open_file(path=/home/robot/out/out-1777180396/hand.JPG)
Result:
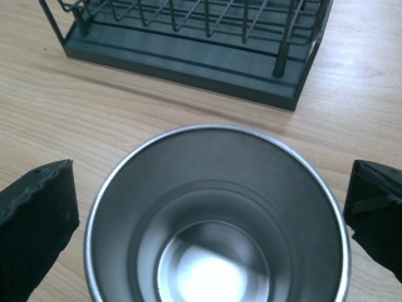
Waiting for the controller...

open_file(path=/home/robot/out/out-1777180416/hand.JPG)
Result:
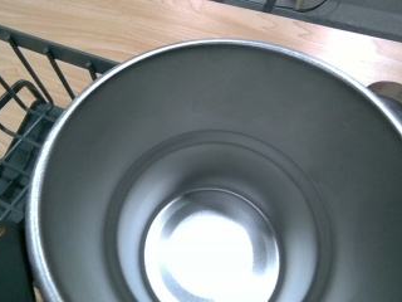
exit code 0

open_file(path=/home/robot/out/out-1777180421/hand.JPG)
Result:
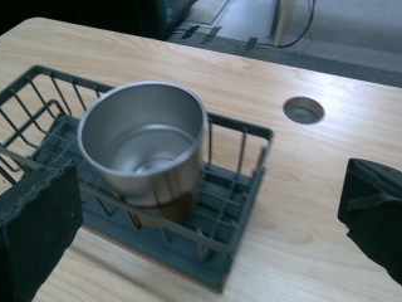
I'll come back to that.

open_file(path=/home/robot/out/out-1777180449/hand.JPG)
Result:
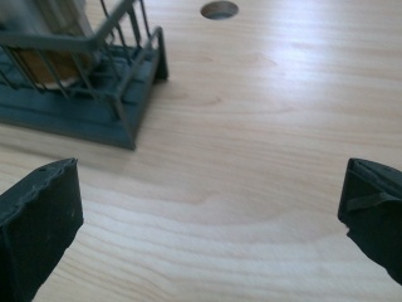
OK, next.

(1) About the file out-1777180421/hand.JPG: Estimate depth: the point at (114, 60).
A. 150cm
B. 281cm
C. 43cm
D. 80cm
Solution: C
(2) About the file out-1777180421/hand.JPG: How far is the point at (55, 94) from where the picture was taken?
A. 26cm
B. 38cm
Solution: B
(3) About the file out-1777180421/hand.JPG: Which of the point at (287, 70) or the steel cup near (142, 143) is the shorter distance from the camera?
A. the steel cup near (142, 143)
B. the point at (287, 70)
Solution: A
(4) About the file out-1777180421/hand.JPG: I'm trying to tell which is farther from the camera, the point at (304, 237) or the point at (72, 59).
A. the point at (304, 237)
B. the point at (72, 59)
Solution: B
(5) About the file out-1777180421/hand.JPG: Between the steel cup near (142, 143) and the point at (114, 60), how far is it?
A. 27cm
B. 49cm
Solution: A
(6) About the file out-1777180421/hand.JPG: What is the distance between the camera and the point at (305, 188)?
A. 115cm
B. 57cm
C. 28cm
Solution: C
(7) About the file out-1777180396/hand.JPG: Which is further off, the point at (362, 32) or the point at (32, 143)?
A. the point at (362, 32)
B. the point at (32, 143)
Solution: A
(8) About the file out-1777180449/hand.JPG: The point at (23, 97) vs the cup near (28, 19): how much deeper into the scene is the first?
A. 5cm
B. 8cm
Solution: B
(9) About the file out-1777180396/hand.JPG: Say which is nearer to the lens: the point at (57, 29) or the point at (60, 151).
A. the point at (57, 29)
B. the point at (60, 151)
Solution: B
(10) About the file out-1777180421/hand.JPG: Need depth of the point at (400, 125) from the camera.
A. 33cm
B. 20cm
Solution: A
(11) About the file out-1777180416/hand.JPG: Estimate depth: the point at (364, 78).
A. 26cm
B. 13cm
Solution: A
